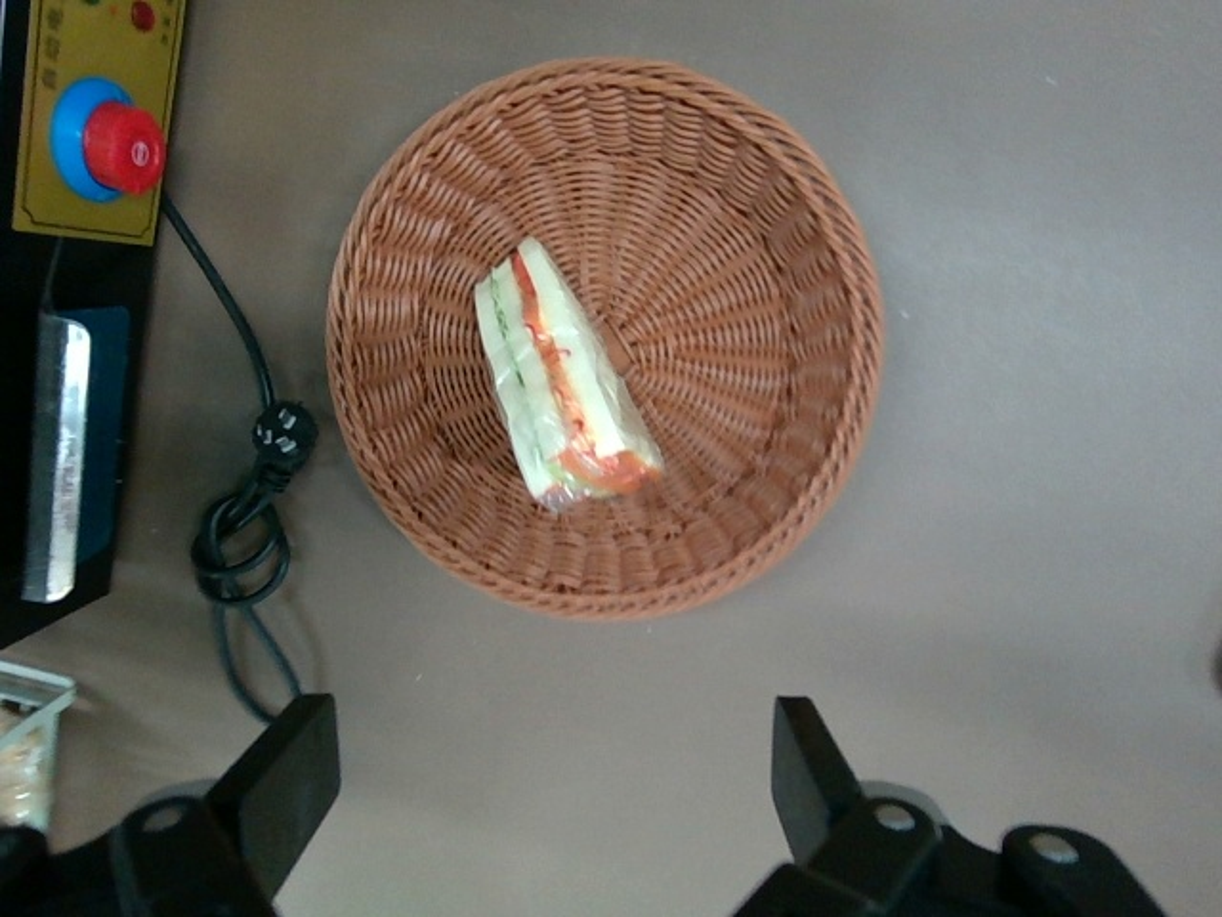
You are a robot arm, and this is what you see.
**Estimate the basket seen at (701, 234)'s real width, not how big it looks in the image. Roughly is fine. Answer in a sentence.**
The basket seen at (701, 234) is approximately 0.29 meters in width.

